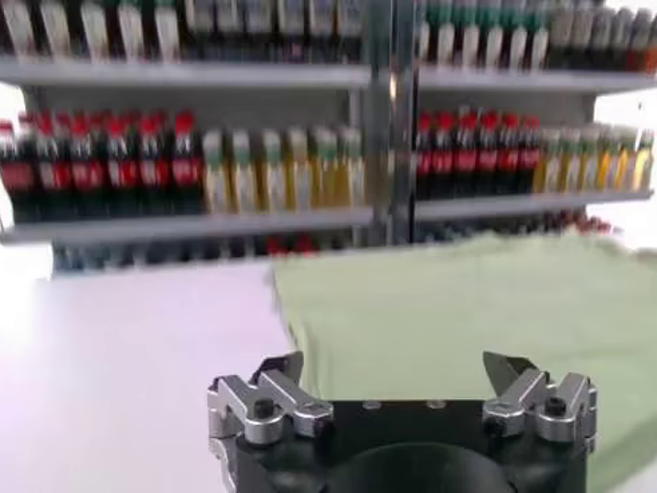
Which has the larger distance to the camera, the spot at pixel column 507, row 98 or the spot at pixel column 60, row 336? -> the spot at pixel column 507, row 98
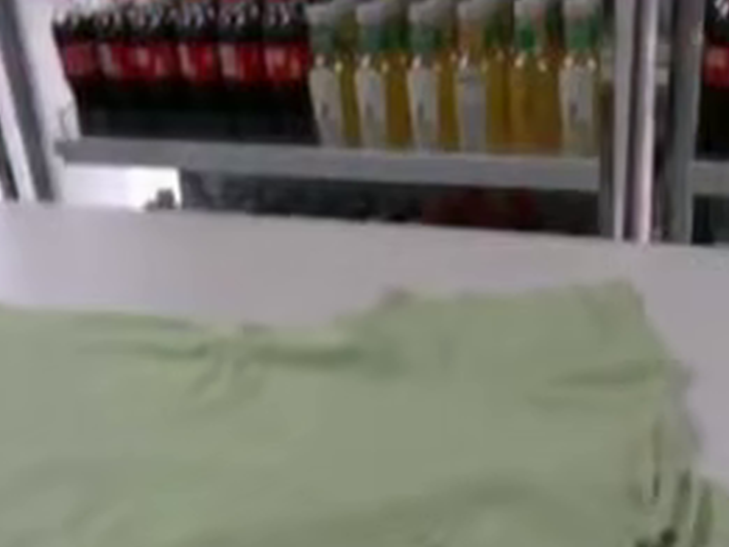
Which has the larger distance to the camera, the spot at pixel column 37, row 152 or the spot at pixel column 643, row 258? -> the spot at pixel column 37, row 152
